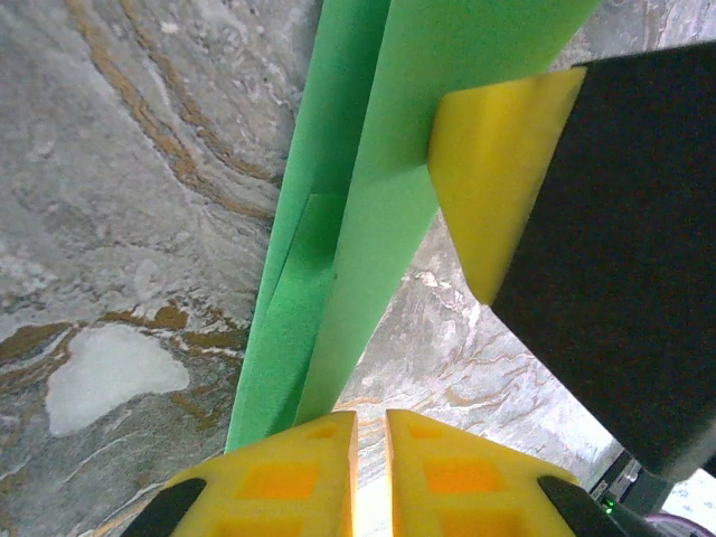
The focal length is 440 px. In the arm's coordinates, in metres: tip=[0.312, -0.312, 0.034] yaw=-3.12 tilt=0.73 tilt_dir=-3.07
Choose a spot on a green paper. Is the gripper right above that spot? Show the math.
Green paper: at (443, 47)
Spot straight below the gripper: (318, 392)
Gap right in the image ~ 0.019 m
Gap up in the image ~ 0.074 m
Image right, in the arm's axes = (cos(yaw), sin(yaw)) = (cos(-3.12), sin(-3.12)) = (-1.000, -0.022)
Image up, in the arm's axes = (-sin(yaw), cos(yaw)) = (0.022, -1.000)
Move = gap right * image right + gap up * image up = 0.019 * (-1.000, -0.022) + 0.074 * (0.022, -1.000) = (-0.017, -0.074) m
Target = tip + move = (0.312, -0.312) + (-0.017, -0.074) = (0.295, -0.386) m
Distance to move = sqrt((-0.017)**2 + (-0.074)**2) = 0.076 m
Lined up (within 0.02 m)? 0.076 >= 0.02, so no
